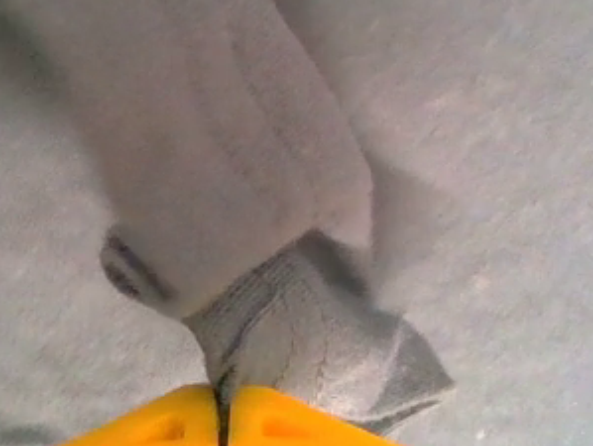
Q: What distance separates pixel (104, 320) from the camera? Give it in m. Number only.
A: 0.128
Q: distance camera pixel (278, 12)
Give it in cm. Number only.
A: 10.8
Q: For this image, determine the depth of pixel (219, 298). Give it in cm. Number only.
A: 12.2
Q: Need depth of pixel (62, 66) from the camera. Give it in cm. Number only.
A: 10.3
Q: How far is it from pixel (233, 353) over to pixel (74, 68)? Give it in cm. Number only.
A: 4.7
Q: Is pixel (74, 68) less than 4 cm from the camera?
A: No.
